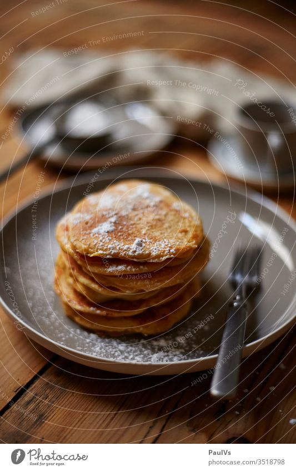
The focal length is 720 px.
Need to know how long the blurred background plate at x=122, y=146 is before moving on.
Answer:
16cm.
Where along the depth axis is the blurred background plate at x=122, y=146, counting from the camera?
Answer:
77cm.
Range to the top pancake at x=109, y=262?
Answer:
53cm.
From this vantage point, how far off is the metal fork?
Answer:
52cm.
